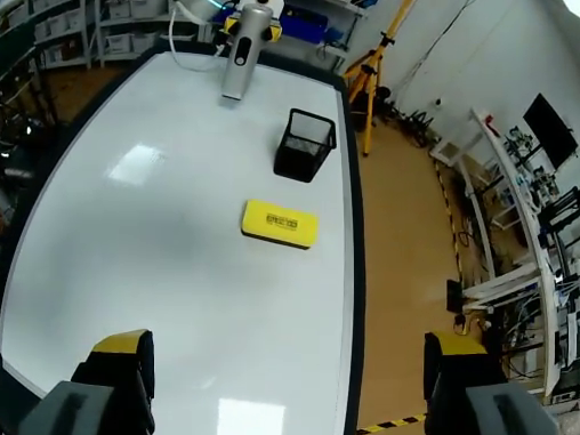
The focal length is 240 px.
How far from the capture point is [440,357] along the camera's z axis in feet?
0.203

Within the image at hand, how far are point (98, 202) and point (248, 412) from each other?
38.1cm

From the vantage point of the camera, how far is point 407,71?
1.932 meters

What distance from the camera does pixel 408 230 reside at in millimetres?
1560

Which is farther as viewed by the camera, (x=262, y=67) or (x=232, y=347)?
(x=262, y=67)

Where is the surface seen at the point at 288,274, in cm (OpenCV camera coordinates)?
(-0.2, 8.2, 33.9)

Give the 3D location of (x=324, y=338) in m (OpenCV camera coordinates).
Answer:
(0.050, 0.170, 0.307)

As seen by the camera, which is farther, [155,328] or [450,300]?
[450,300]

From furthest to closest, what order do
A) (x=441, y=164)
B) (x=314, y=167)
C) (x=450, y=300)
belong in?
(x=441, y=164), (x=450, y=300), (x=314, y=167)

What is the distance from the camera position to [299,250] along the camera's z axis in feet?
1.190

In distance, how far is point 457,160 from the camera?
2.116 metres

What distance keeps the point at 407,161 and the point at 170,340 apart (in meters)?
2.210

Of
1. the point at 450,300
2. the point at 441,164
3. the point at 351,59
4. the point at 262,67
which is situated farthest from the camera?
the point at 441,164

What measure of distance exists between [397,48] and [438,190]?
4.727ft

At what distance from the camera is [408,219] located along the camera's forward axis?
1611mm

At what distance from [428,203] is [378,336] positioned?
1217 mm

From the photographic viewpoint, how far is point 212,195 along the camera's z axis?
1.198 ft

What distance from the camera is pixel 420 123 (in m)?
2.381

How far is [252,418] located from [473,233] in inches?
95.94

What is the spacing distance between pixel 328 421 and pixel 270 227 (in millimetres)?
298

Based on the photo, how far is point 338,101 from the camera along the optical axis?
2.038ft

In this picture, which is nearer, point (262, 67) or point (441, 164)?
point (262, 67)

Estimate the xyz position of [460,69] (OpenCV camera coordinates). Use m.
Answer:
(1.819, -1.631, 1.723)
